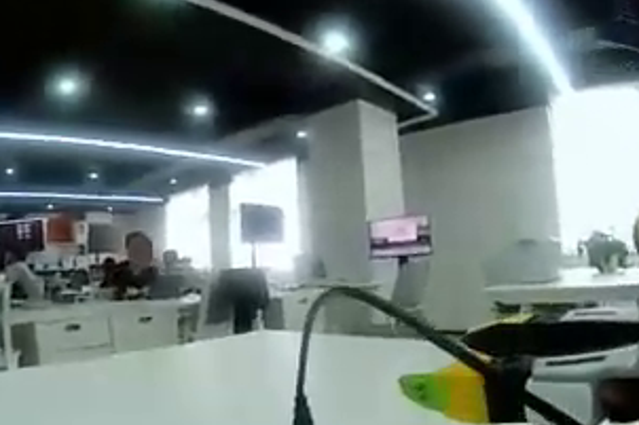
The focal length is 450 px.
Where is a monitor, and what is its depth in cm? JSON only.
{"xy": [392, 237], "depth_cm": 417.1}
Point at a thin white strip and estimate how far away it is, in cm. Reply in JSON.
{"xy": [218, 159], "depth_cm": 579.8}
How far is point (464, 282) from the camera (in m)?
5.11
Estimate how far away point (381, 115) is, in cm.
459.1
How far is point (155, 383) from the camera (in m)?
0.56
